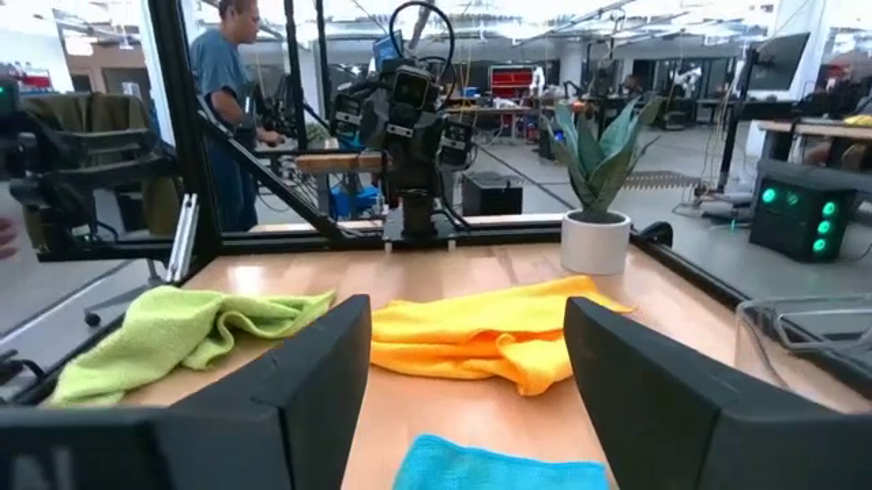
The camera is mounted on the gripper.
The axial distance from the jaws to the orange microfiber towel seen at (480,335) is 268 millimeters.
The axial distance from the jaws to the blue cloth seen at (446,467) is 133 millimeters.
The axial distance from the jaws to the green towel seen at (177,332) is 271 millimeters.
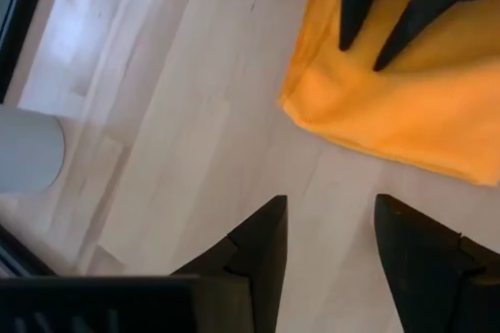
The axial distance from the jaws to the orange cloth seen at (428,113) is 123 millimeters.
